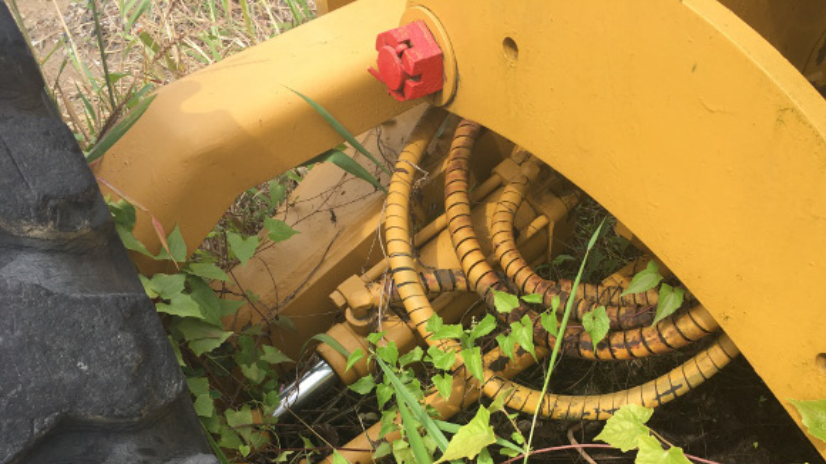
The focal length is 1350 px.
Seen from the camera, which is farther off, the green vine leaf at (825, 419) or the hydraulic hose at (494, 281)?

The hydraulic hose

